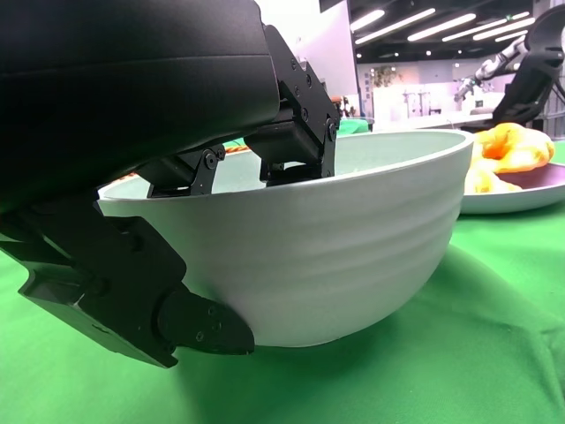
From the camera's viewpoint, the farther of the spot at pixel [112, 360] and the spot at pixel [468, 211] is the spot at pixel [468, 211].
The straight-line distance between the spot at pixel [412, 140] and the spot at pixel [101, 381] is 10.1 in.
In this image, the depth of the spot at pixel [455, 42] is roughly 188.3 in.
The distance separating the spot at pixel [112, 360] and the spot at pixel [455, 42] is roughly 226.7 in.
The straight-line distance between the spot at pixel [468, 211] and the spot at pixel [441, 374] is 8.9 in.
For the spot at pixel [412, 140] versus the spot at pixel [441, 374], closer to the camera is the spot at pixel [441, 374].
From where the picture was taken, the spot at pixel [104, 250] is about 3.5 in away.
